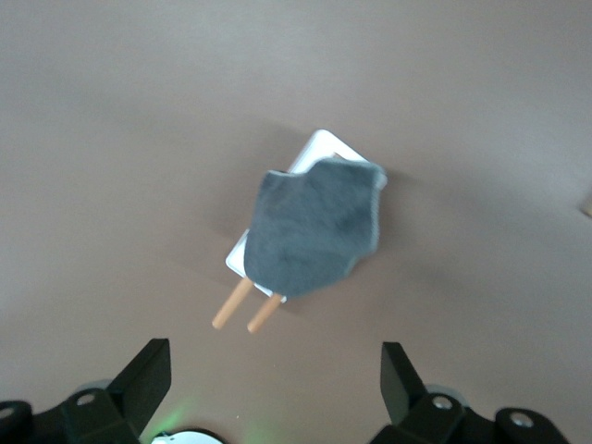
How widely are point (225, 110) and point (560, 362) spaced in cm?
58.5

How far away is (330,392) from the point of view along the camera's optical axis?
58.3 centimetres

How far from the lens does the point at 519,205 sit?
1.482ft

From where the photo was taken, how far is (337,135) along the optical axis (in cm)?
45.7

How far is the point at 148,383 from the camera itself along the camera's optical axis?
132 millimetres

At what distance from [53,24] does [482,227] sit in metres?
0.62

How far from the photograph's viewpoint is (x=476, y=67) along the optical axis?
41.1cm

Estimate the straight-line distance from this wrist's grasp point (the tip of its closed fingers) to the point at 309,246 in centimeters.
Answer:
20.2

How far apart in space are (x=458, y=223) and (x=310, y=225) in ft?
0.76

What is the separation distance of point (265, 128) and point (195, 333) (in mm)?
349

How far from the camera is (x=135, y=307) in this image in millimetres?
587

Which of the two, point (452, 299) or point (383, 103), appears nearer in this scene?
point (383, 103)

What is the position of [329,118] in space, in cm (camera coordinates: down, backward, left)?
(-13.5, -45.2, -3.9)

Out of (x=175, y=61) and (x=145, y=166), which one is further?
(x=145, y=166)

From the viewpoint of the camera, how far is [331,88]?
1.445 feet

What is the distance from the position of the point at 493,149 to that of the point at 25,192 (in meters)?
0.67

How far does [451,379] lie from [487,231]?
9.45 inches

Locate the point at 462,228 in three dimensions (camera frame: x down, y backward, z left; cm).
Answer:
(0.4, -47.1, -21.5)

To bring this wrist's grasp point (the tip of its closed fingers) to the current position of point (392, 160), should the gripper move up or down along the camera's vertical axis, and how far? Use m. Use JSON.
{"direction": "up", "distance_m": 0.146}

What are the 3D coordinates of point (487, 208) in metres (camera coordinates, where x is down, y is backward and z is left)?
(-0.022, -0.458, -0.242)

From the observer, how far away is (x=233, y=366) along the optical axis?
59.6 centimetres

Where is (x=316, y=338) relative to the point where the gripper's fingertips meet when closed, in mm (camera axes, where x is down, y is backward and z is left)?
(111, -391, -38)

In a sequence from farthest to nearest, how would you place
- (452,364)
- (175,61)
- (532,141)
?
(452,364) > (175,61) > (532,141)

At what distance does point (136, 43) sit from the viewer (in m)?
0.46

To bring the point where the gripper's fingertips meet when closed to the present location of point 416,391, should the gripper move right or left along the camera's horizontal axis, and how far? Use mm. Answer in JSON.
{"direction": "right", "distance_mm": 48}

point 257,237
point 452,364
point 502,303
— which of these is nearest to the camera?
point 257,237

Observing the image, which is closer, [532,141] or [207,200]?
[532,141]
